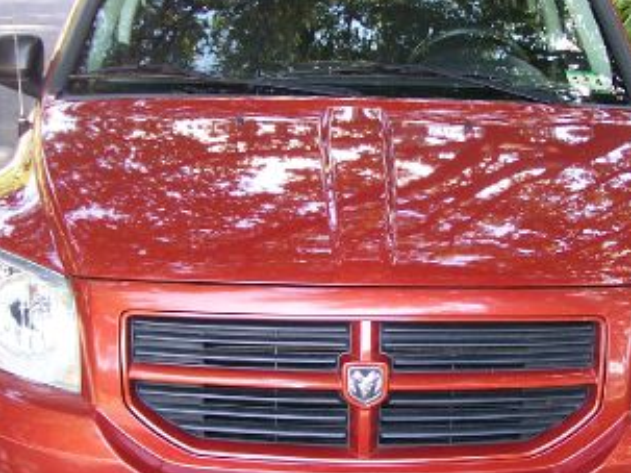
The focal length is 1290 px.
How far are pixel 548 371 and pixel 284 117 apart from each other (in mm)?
1153

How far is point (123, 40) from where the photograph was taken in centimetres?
397

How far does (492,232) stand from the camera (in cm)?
284

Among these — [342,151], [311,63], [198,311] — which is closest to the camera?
[198,311]

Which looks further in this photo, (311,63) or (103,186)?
(311,63)

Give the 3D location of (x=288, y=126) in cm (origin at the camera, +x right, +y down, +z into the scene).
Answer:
(-7, -29, 341)

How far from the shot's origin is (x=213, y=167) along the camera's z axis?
3158 millimetres

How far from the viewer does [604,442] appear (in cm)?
265

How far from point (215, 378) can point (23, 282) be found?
1.62ft

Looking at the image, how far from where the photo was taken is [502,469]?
103 inches

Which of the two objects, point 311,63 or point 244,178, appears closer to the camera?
point 244,178

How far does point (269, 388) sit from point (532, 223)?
72 centimetres

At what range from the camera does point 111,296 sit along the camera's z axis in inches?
106

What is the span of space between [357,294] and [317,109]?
102cm

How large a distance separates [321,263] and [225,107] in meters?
1.00

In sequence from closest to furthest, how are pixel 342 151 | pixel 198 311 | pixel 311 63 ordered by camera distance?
pixel 198 311 → pixel 342 151 → pixel 311 63

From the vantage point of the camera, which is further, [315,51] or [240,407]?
[315,51]

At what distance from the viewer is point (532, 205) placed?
9.80 feet

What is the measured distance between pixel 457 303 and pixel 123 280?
2.27ft

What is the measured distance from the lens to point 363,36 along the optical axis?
396 cm

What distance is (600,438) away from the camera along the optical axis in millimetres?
2660

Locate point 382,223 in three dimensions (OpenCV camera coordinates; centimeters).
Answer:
(15, -3, 285)

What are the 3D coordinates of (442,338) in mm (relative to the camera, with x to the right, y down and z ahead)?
(262, 211, 2653)
